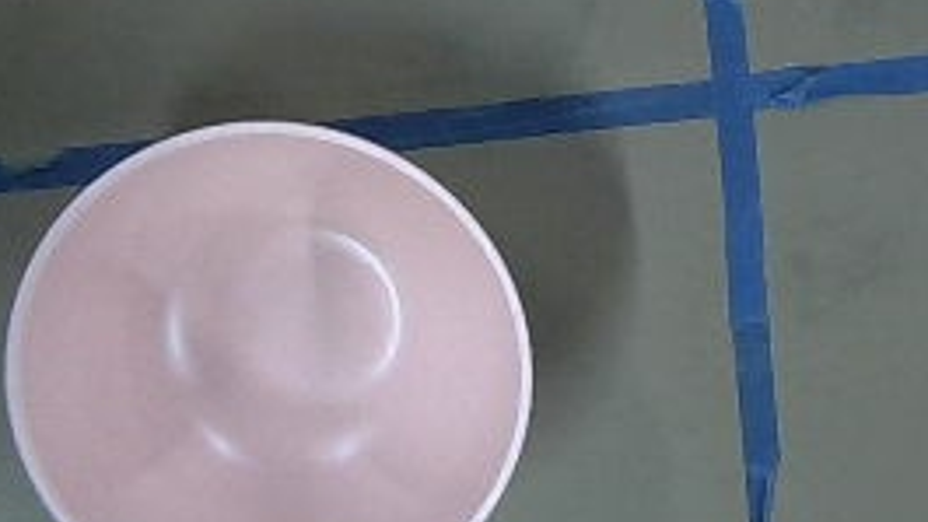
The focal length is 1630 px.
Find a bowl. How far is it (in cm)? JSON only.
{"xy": [267, 338], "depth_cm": 42.3}
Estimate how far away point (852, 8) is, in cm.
42.9
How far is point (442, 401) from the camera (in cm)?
41.3
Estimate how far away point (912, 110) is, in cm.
43.3
